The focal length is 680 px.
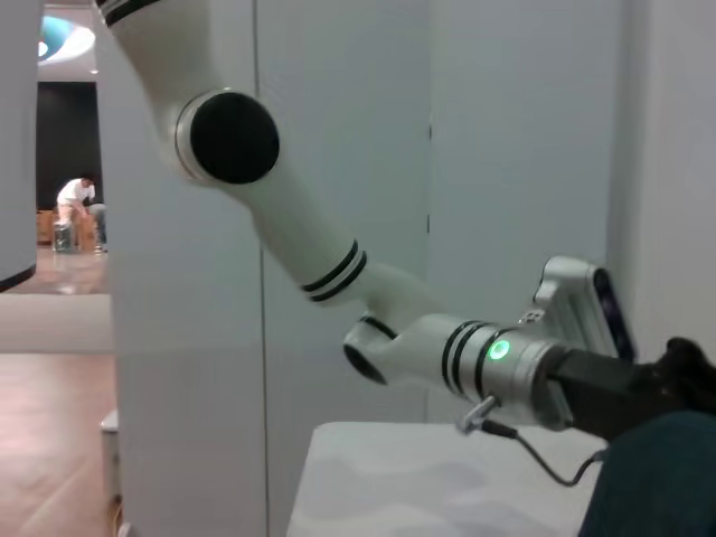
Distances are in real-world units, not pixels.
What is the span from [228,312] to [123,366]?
263 millimetres

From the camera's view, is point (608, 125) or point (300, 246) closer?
point (300, 246)

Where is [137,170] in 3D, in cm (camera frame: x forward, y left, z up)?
(139.0, 46.6, 20.4)

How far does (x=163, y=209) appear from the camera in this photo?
1401mm

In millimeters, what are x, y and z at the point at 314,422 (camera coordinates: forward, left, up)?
(1474, 110, -330)

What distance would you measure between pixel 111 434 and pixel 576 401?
1588 mm

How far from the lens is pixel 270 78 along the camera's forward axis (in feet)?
4.625

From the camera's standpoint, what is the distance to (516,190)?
4.367ft

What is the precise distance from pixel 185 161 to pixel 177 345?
107.8 centimetres

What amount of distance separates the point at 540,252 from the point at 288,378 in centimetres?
59.1

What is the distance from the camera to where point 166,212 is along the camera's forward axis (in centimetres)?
140.1

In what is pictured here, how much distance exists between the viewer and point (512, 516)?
0.551m

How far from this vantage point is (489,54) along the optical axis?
1.283m

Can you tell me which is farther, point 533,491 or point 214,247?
point 214,247

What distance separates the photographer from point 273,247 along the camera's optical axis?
46.3 cm

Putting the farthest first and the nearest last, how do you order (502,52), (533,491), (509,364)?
(502,52) → (533,491) → (509,364)

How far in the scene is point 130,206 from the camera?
4.608 feet

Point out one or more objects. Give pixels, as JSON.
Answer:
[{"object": "person", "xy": [78, 201]}]
